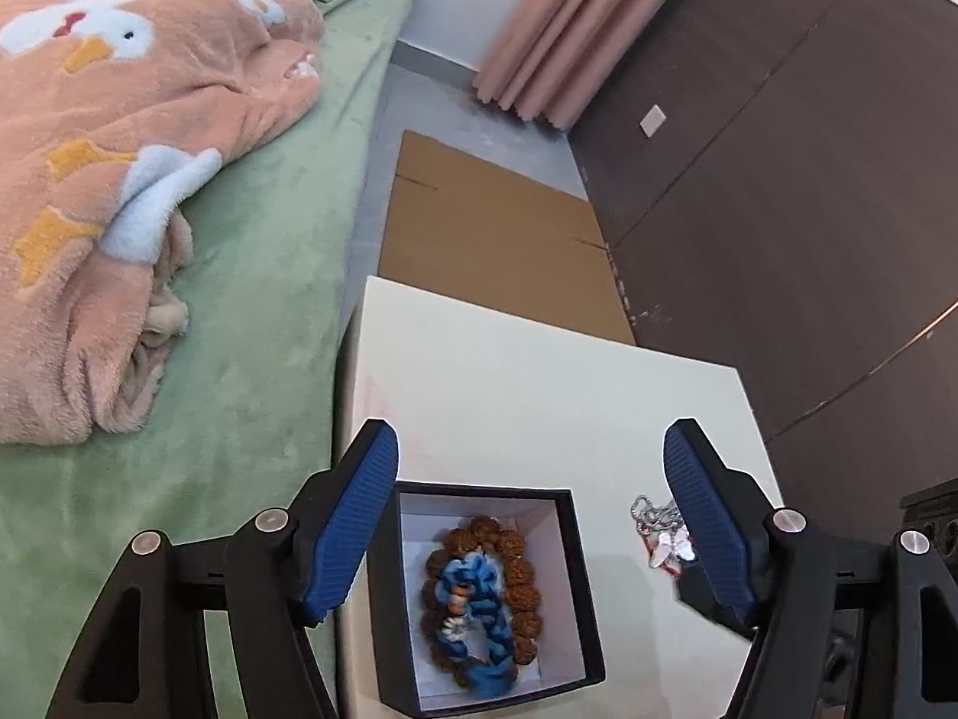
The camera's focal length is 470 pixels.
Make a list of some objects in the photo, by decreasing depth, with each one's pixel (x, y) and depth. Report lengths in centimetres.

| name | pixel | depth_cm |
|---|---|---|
| brown cardboard sheet | [461, 225] | 116.1 |
| silver chain keychain | [663, 531] | 33.7 |
| brown bead bracelet | [483, 533] | 24.6 |
| blue braided bracelet | [467, 588] | 21.3 |

